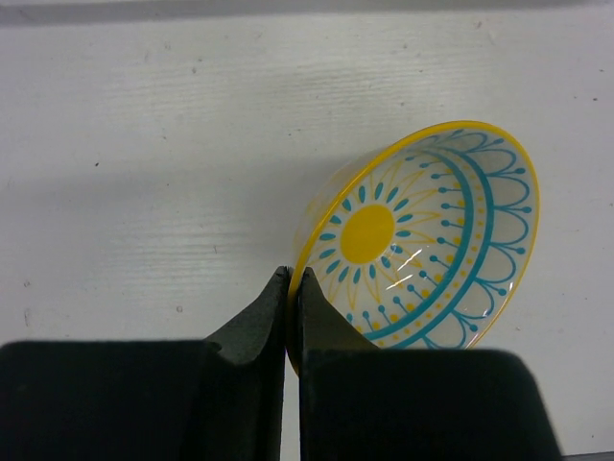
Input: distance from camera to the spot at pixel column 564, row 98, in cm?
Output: 22.3 cm
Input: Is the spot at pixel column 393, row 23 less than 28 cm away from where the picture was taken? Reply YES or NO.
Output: YES
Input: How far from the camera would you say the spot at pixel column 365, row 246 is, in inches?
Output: 7.3 in
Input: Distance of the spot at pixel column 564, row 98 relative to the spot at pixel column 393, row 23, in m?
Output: 0.114 m
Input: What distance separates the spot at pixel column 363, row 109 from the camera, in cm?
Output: 21.7 cm
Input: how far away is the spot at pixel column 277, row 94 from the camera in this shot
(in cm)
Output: 21.2 cm
